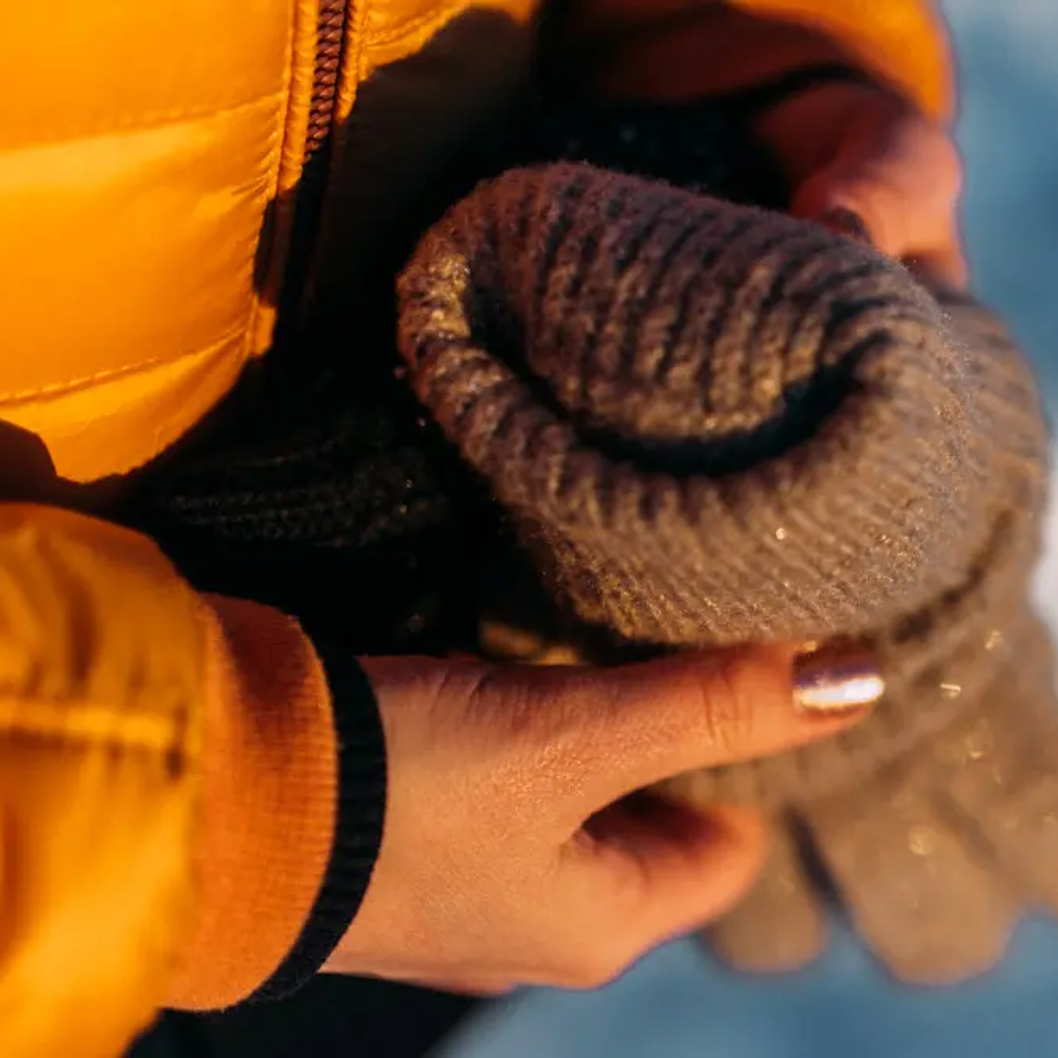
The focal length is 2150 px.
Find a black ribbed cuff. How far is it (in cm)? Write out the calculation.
Position in the image: (347, 825)
Opposite edges: (296, 990), (357, 661)
Size in the image = √((357 − 296)² + (990 − 661)²) = 335 px
Physical size ≈ 7.0 cm
Distance from the camera = focal length × physical size ÷ size in the image = 2150 × 7.0 ÷ 335 = 44.9 cm
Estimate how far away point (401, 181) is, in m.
0.494
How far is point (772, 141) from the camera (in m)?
0.558
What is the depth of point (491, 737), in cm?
47.5
